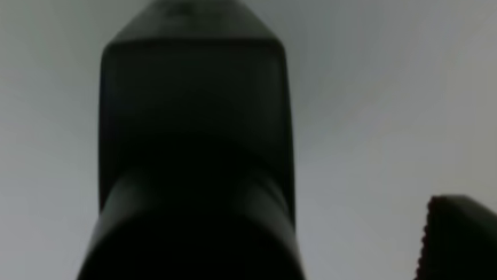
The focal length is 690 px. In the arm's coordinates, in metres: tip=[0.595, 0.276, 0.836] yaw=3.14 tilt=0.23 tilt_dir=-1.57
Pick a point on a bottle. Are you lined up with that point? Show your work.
Bottle: at (196, 118)
Going straight down, the gripper lands at: (197, 223)
Offset right in the picture ≈ 0.001 m
Offset up in the picture ≈ 0.015 m
Picture right, in the arm's axes = (cos(yaw), sin(yaw)) = (cos(3.14), sin(3.14)) = (-1.000, 0.002)
Picture up, in the arm's axes = (-sin(yaw), cos(yaw)) = (-0.002, -1.000)
Move = offset right × picture right + offset up × picture up = 0.001 × (-1.000, 0.002) + 0.015 × (-0.002, -1.000) = (-0.001, -0.015) m
Goal = tip + move = (0.595, 0.276) + (-0.001, -0.015) = (0.594, 0.261) m
Distance to move = √((-0.001)² + (-0.015)²) = 0.015 m
Lined up (within 0.02 m)? 0.015 < 0.02, so yes
